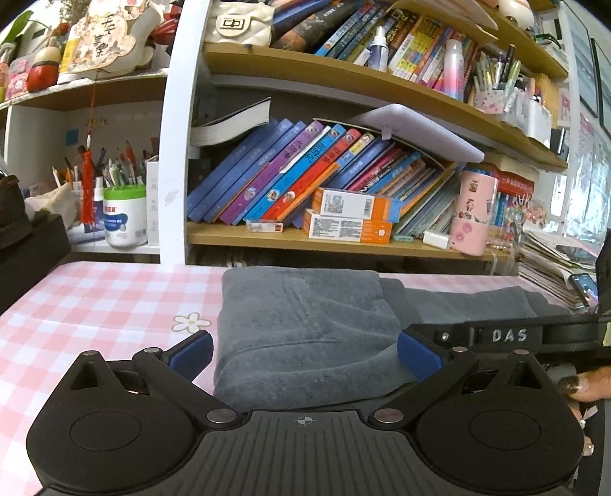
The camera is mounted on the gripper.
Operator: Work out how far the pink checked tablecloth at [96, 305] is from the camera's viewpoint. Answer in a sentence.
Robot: The camera sees the pink checked tablecloth at [96, 305] at a depth of 0.251m.
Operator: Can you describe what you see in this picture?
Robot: A folded grey cloth lies on a pink and white checked tablecloth in front of your black gripper, with curved shelves of books, pens and other items behind it.
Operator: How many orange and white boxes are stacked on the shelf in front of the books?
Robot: There are two orange and white boxes stacked there.
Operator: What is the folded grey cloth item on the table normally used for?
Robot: Drying or covering things, or being worn
